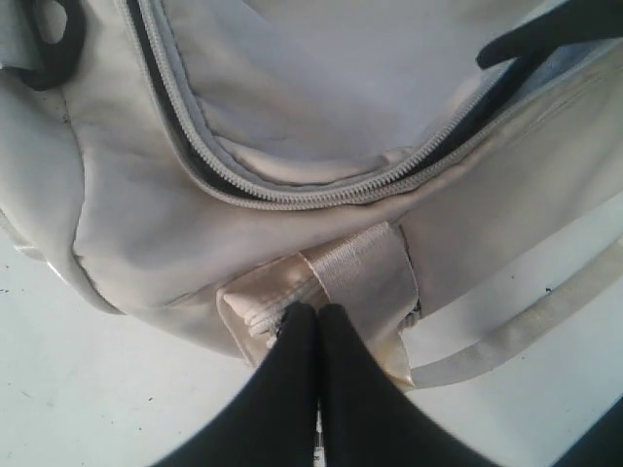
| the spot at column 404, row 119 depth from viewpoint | 31.2 cm |
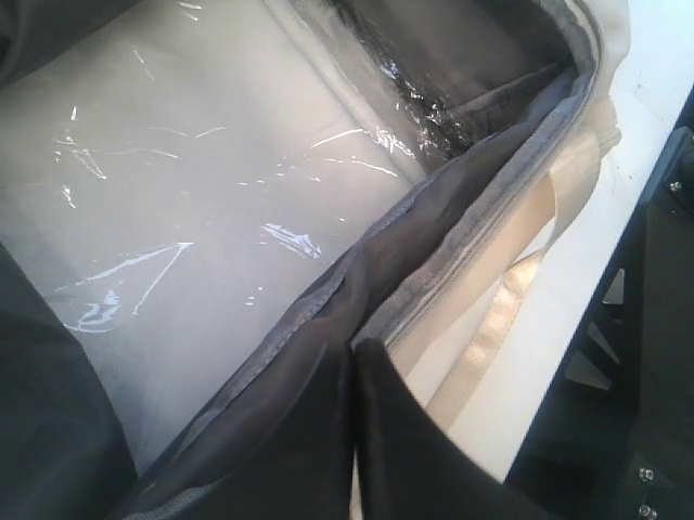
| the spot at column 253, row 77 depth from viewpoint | 31.5 cm |
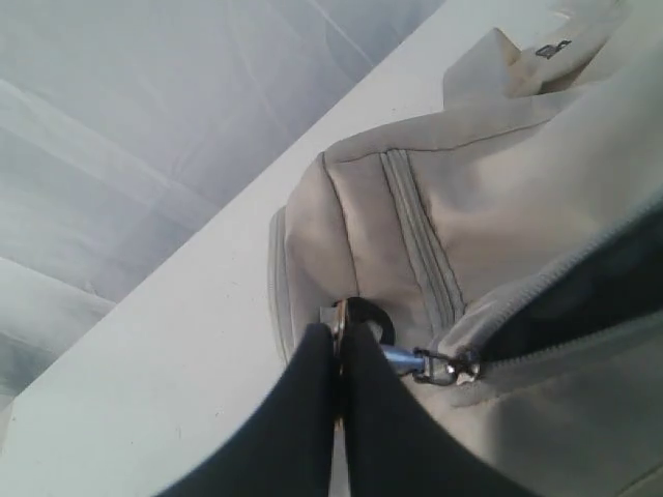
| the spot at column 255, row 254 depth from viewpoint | 60.0 cm |
